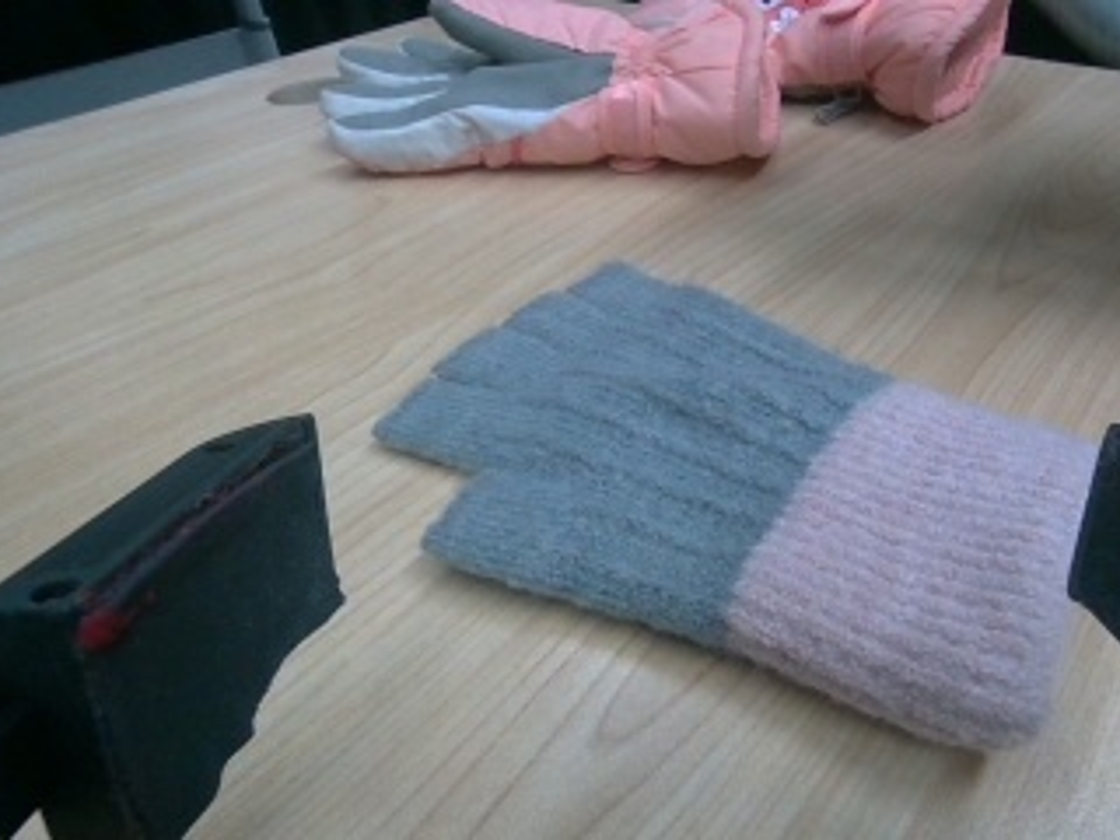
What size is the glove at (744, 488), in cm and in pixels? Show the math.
Real size: about 15.2 cm
Edges: (436, 376), (1064, 605)
Size in the image = sqrt((1064 - 436)^2 + (605 - 376)^2) = 668 px
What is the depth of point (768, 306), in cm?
23.6
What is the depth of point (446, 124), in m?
0.31
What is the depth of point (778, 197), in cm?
29.4
